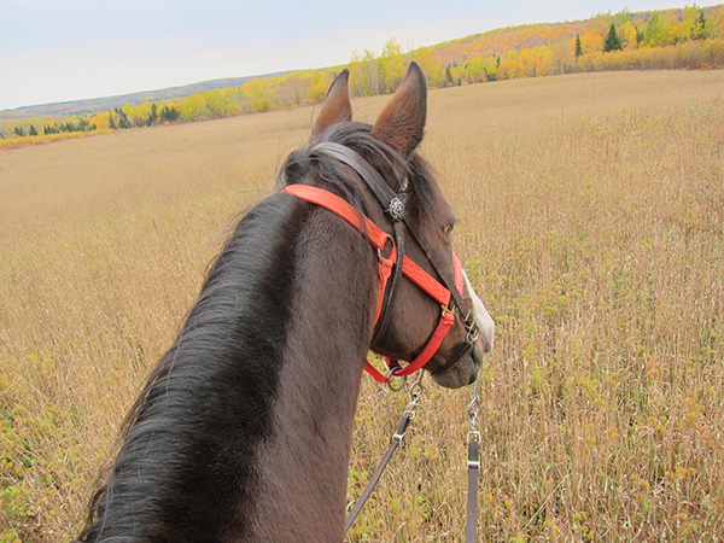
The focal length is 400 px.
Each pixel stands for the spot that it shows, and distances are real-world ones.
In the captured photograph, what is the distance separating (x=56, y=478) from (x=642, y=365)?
407 cm

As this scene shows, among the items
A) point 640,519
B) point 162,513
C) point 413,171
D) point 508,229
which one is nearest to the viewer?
point 162,513

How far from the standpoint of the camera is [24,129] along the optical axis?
74.6 m

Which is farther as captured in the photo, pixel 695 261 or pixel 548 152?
pixel 548 152

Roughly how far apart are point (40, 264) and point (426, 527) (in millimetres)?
6813

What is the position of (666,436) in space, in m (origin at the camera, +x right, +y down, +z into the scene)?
(1.67, 0.90, 2.22)

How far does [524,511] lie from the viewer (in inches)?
87.4

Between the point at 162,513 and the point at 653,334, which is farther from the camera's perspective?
the point at 653,334

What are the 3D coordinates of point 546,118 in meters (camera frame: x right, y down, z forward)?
(5.94, -4.93, 13.05)

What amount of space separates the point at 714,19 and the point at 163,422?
76504 mm

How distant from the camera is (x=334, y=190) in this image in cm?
110

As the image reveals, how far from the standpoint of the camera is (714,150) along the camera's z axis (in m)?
7.10

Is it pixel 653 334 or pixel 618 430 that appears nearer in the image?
pixel 618 430

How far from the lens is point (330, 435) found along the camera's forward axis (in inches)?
37.9

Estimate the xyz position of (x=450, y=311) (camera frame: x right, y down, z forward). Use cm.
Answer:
(31, 14, 141)

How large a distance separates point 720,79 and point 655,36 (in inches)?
1895

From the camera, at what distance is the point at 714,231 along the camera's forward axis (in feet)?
15.4

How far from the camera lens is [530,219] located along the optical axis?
559cm

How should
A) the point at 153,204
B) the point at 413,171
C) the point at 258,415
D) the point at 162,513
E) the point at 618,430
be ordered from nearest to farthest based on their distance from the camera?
the point at 162,513 < the point at 258,415 < the point at 413,171 < the point at 618,430 < the point at 153,204

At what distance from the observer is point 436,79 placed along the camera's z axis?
63.4 meters

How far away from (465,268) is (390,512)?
2.56m

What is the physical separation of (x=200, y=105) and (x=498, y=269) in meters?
76.1

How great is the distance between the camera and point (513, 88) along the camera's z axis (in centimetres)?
2991
